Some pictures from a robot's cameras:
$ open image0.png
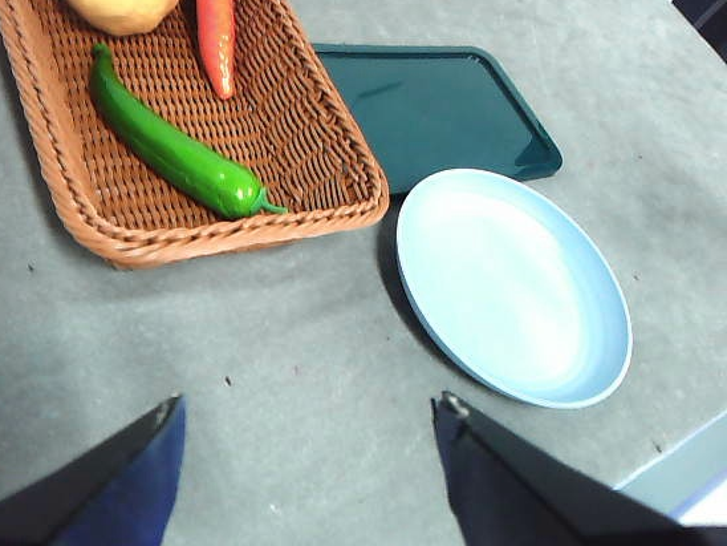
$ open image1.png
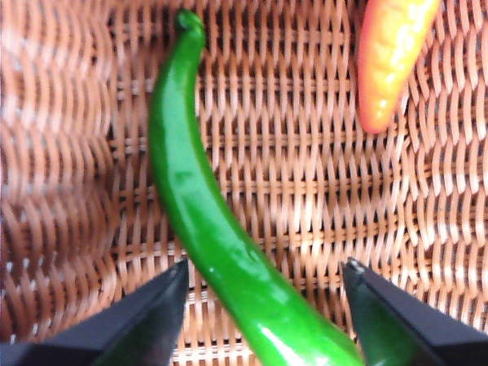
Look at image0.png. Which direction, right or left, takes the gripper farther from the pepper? right
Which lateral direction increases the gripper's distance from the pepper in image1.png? left
